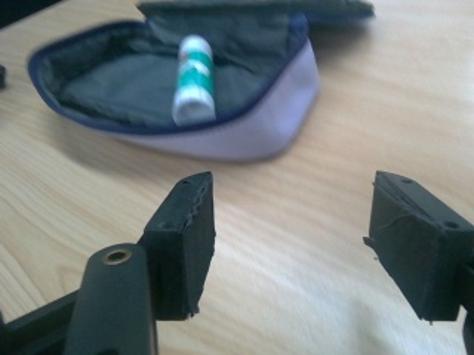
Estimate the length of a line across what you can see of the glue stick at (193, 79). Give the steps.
True size: about 2.3 cm
Edge pixels: (176, 80), (212, 78)
Size in pixels = sqrt((212 - 176)^2 + (80 - 78)^2) = 36 px
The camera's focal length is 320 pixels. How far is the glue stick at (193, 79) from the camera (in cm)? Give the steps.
Distance from the camera = focal length * true size / size in pixels = 320 * 2.3 / 36 = 20.4 cm
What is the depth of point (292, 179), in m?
0.182
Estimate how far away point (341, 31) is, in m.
0.289
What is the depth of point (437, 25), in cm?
27.1
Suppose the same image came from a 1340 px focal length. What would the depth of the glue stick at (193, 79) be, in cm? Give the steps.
Distance from the camera = focal length * true size / size in pixels = 1340 * 2.3 / 36 = 85.6 cm
